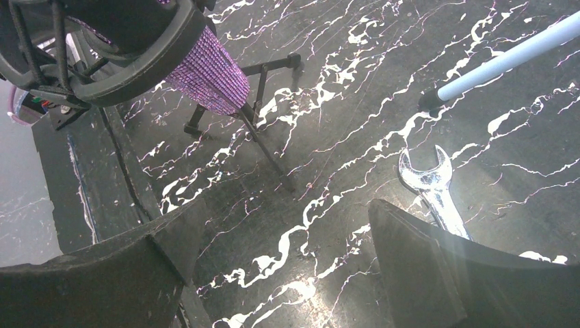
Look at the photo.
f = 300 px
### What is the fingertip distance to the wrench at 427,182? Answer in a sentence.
Distance from the claw tips to the wrench at 427,182 is estimated at 17.9 centimetres.

